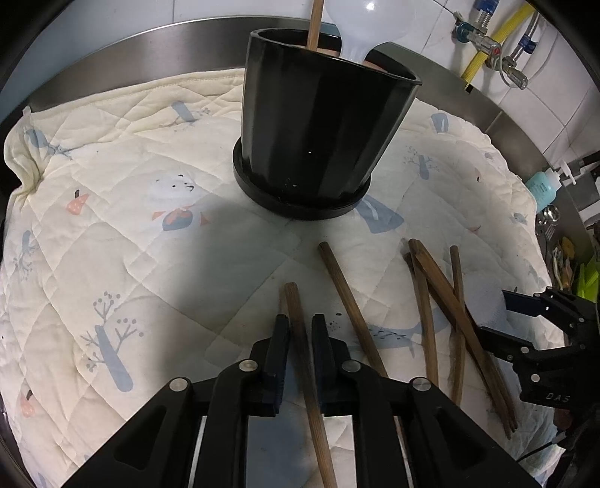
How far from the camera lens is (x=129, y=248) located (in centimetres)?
12.5

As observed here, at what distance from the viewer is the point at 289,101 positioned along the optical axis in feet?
0.296

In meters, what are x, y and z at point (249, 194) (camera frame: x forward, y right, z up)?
(0.155, -0.036, 0.047)

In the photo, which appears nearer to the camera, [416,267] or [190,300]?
[190,300]

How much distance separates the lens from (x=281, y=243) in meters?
0.149

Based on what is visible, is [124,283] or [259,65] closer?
[259,65]

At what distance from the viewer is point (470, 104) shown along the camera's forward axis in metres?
0.279

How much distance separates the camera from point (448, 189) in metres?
0.222

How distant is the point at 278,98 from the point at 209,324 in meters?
0.123

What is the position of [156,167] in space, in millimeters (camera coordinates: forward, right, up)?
(155, -121, 78)

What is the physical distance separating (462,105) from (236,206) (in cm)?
45.4

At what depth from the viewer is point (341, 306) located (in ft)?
0.453

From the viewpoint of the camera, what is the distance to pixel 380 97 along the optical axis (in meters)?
0.082

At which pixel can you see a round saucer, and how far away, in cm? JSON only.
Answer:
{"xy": [287, 207], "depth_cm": 15.0}

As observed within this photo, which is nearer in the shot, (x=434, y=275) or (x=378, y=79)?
(x=378, y=79)

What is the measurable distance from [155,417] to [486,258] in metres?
0.288

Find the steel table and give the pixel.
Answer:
(124,49)

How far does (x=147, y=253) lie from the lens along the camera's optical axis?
12.6 cm

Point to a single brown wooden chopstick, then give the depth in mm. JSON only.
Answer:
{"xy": [296, 323], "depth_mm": 127}

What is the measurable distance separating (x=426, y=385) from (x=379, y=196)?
16.1cm
